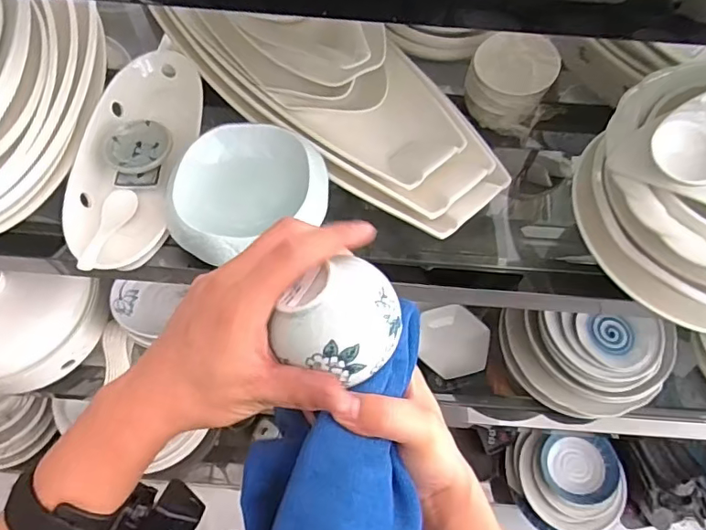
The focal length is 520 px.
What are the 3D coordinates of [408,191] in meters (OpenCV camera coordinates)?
(0.068, -0.091, 0.642)

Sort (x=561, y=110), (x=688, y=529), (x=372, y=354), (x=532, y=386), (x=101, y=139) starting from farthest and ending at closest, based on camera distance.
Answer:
(x=688, y=529)
(x=532, y=386)
(x=561, y=110)
(x=101, y=139)
(x=372, y=354)

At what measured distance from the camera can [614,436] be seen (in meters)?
1.303

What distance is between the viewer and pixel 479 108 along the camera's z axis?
0.756m

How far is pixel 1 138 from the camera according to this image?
584 millimetres

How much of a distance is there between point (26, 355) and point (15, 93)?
456 millimetres

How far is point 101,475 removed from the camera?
289 millimetres

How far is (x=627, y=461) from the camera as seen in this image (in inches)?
49.92

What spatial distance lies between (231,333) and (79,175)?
487 mm

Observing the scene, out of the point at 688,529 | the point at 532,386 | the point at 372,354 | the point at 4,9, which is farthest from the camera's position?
the point at 688,529

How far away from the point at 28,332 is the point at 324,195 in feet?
1.887

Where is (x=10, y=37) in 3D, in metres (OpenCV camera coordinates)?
(-0.386, -0.257, 0.589)

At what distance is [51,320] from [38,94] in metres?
0.394

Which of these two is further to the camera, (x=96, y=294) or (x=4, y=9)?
(x=96, y=294)

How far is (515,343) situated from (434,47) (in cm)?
52.7

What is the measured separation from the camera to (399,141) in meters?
0.685

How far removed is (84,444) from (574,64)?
2.740 ft

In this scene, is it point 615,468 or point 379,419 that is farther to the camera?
point 615,468

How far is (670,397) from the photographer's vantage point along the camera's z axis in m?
1.404

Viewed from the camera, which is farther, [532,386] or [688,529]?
[688,529]

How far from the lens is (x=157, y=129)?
2.254ft

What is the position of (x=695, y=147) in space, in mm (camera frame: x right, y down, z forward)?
(339, -116, 517)

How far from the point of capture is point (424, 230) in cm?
64.4
